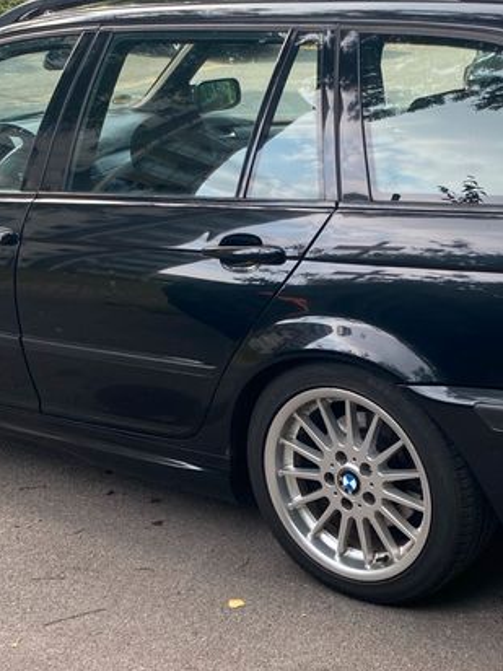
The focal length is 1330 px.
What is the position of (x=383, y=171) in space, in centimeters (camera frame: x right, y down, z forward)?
(35, -44, 357)

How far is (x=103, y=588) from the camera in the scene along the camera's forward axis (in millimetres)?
3951

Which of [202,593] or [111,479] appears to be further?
[111,479]

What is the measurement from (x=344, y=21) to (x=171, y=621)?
175 centimetres

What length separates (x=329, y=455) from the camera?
145 inches

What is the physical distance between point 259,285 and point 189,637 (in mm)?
992

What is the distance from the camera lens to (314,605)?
377 centimetres

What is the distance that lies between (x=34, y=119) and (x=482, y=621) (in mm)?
2257

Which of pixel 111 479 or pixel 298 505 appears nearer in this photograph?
pixel 298 505

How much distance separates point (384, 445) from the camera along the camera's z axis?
358 cm

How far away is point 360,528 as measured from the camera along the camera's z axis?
3.69 metres

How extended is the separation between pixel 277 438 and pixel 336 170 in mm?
778

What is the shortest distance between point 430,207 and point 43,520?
1825 millimetres

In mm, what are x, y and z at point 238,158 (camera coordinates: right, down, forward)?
(-37, -514, 3897)

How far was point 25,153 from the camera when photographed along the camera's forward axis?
444 cm

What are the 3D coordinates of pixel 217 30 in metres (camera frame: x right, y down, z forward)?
(-0.10, -0.91, 4.00)

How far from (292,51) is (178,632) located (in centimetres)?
167

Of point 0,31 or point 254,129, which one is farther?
point 0,31

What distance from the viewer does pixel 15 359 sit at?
441 cm

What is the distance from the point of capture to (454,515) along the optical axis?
3.44 meters

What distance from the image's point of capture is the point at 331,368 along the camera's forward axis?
3.58 metres
